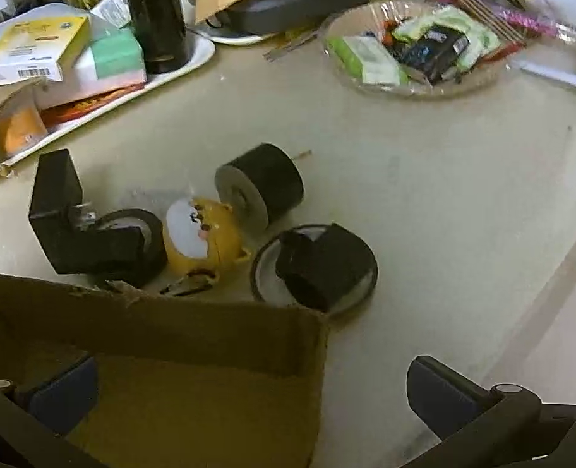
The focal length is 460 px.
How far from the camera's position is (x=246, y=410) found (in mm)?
265

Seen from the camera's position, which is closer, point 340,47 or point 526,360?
point 526,360

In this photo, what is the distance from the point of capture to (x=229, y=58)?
574 mm

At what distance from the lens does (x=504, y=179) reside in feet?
1.311

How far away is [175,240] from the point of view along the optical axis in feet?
1.025

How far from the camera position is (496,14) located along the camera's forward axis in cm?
56.4

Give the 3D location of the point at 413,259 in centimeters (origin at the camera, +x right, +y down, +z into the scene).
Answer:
(9.4, 1.8, 34.5)

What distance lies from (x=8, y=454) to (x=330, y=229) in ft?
0.883

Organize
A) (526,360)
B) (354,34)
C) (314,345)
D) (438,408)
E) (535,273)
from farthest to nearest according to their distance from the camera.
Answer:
(354,34) > (535,273) > (526,360) > (314,345) > (438,408)

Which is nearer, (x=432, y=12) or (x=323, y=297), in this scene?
(x=323, y=297)

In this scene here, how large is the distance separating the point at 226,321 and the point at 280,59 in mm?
411

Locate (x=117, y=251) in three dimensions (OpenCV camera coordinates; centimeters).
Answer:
(-11.9, 1.2, 31.9)

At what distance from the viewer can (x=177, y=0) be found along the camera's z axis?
0.507 metres

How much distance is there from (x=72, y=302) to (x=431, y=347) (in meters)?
0.227

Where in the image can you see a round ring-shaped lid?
(266, 276)

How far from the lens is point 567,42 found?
548 millimetres

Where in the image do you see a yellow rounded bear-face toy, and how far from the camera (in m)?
(204, 232), 0.314 m

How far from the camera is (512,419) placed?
3.00 inches

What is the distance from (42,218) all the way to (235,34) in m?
0.384
